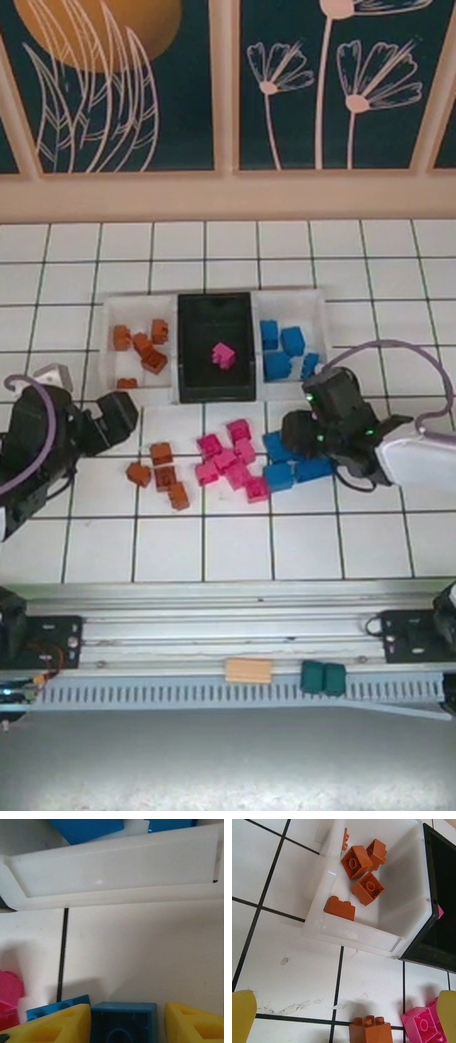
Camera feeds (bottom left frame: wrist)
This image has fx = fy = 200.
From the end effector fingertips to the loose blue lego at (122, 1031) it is 0.012 metres.
